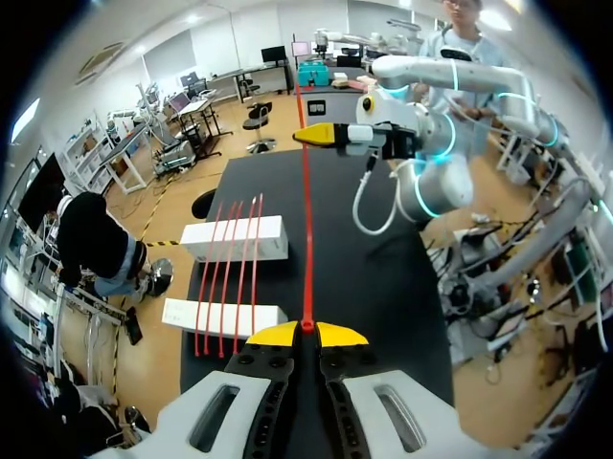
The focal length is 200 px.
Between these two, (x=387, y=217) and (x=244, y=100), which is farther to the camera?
(x=244, y=100)

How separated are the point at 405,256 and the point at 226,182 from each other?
0.70 m

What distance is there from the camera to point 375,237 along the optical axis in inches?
22.01

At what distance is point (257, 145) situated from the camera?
230.1cm

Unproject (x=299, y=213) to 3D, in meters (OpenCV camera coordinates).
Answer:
(-0.036, -0.071, 0.626)

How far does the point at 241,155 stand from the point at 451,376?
2715 mm

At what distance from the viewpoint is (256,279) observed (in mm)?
509

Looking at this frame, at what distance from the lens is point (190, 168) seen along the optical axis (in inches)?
89.05

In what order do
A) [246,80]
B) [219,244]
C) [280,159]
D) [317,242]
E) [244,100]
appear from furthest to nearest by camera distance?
[244,100], [246,80], [280,159], [317,242], [219,244]

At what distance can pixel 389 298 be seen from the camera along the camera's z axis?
457mm

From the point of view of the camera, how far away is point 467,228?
56.84 inches

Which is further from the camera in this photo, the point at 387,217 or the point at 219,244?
the point at 387,217

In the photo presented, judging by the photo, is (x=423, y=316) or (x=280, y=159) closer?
(x=423, y=316)

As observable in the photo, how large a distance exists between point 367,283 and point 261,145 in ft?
7.71

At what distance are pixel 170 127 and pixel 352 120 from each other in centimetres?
435.0

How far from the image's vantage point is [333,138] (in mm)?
228

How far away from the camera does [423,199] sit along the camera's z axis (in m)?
0.39

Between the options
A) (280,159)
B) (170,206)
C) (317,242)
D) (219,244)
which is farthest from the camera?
(170,206)

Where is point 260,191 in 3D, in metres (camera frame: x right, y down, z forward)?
(-0.181, -0.160, 0.697)

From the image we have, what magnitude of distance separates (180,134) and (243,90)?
2142 millimetres

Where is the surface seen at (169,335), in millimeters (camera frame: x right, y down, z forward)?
(-1072, 748, 1122)

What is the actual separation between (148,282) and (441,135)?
2.01 meters

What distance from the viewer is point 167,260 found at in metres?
1.47
